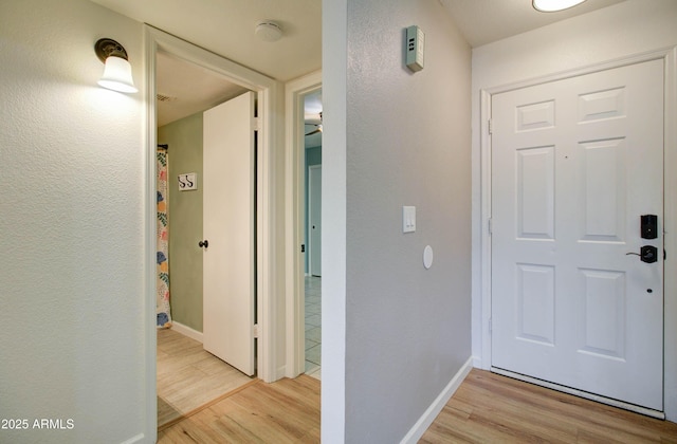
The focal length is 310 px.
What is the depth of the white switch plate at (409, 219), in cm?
148.5
